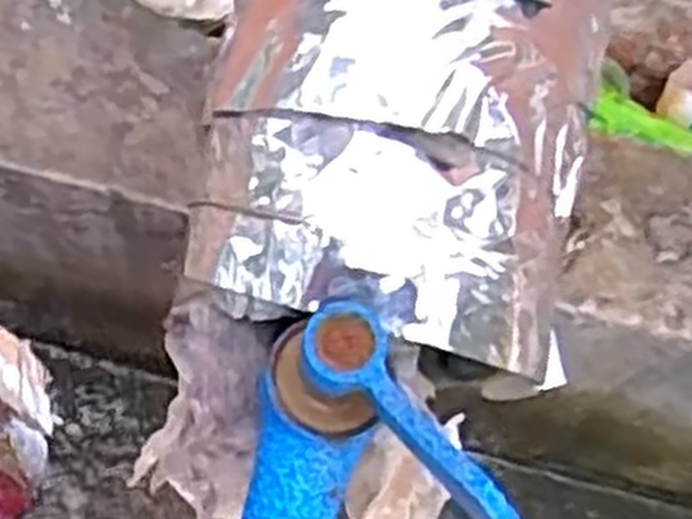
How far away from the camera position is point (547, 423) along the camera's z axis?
29.53 inches

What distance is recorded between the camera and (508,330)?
0.231 metres

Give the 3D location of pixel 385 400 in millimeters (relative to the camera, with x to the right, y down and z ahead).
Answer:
(7, 25, 194)

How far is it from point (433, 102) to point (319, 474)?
80 mm

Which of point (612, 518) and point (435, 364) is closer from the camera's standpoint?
point (435, 364)

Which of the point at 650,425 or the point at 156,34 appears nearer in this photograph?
the point at 156,34

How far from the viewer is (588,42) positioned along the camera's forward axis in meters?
0.254

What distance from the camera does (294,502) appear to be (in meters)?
0.218

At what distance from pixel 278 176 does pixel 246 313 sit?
0.100ft

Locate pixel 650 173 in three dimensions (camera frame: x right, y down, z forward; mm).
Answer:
(167, -47, 605)

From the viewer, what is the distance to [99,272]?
66.4 centimetres

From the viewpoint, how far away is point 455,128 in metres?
0.229

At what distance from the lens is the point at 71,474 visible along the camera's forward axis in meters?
0.815

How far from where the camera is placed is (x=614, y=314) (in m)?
0.573

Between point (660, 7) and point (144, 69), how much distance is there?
403mm

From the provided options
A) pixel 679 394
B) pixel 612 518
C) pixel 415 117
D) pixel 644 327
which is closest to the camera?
pixel 415 117

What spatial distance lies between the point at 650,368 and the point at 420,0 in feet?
1.403

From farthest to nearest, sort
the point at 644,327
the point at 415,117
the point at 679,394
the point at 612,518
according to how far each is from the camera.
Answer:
the point at 612,518
the point at 679,394
the point at 644,327
the point at 415,117

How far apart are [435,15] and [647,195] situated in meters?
0.393

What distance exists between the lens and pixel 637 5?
31.26 inches

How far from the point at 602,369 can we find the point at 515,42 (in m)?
0.424

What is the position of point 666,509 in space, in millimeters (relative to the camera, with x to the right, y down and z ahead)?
(239, 186, 840)

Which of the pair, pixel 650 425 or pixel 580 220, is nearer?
pixel 580 220
